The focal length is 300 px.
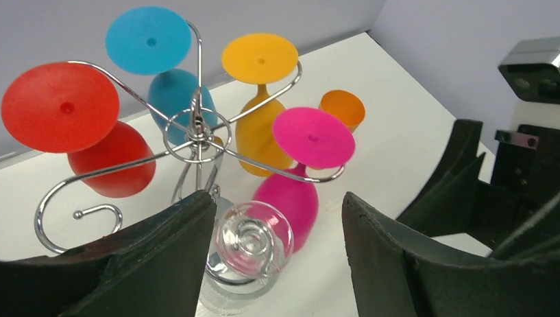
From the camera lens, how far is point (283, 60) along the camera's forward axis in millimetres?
289

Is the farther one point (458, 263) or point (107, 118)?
point (107, 118)

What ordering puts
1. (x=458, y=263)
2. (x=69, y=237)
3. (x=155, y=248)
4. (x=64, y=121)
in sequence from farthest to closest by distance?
(x=69, y=237), (x=64, y=121), (x=155, y=248), (x=458, y=263)

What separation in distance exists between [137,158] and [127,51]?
10.0 cm

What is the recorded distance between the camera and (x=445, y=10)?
76.1cm

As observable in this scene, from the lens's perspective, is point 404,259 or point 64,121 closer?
point 404,259

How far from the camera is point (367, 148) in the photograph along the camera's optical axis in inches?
27.65

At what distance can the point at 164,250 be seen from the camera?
0.302 feet

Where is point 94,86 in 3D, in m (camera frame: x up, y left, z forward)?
(0.054, 0.140, 0.227)

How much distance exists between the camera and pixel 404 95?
821 millimetres

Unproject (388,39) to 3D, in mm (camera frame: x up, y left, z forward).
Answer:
(374, -343, 929)

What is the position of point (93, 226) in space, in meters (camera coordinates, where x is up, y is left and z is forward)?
(-0.116, 0.317, 0.506)

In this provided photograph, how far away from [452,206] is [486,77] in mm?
678

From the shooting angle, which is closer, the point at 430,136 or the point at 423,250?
the point at 423,250

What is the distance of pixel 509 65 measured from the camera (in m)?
0.205

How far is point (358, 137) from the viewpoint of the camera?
0.714 meters

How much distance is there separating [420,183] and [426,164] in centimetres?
6.2

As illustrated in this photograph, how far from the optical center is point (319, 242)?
566mm

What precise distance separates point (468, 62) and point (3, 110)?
0.913m

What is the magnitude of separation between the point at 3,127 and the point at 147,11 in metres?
0.429

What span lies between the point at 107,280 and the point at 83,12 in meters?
0.506

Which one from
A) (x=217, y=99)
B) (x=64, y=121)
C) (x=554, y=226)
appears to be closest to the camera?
(x=554, y=226)

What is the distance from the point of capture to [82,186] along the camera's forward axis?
21.09 inches
